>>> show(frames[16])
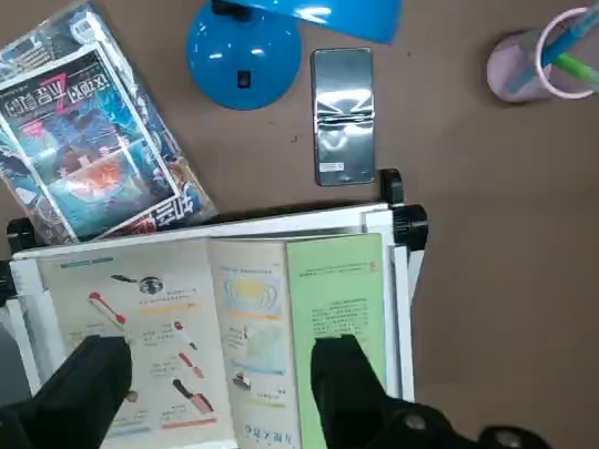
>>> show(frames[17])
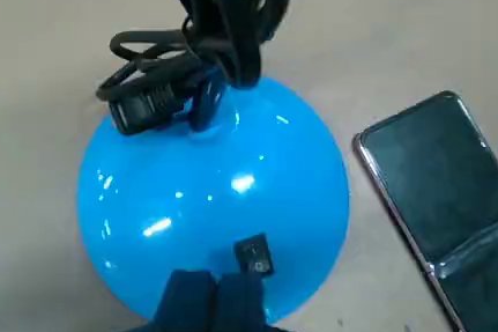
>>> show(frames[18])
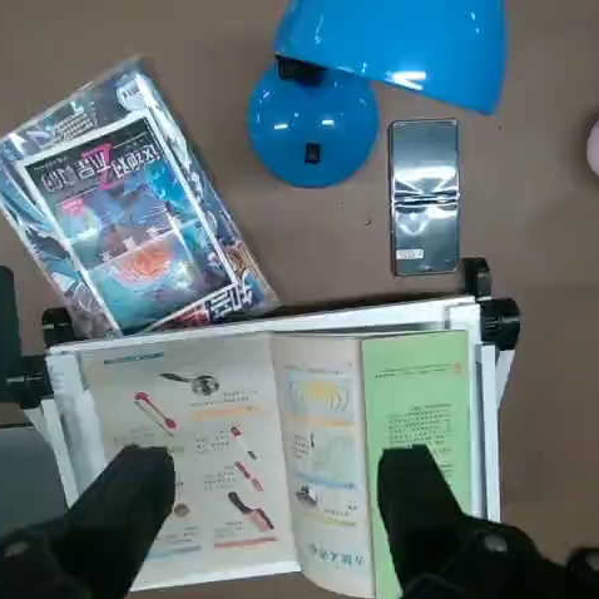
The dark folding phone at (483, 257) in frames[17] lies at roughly 24cm from the camera.
